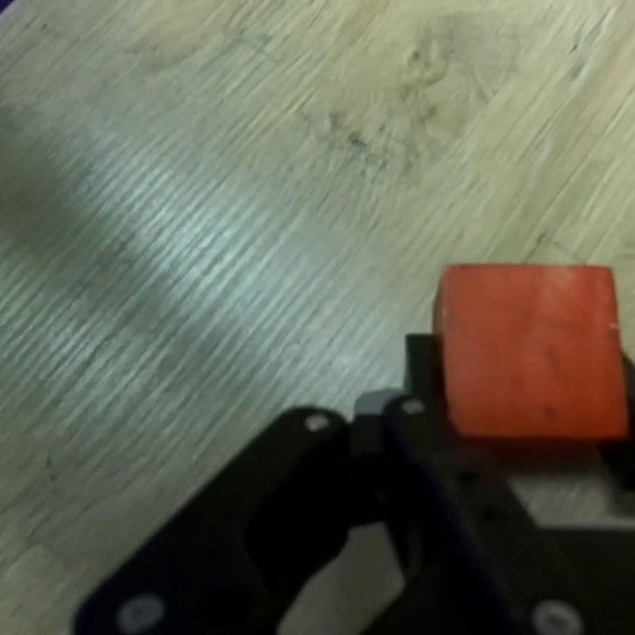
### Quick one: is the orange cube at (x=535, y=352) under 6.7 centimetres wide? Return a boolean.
True

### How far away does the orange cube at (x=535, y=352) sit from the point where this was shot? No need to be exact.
14 centimetres

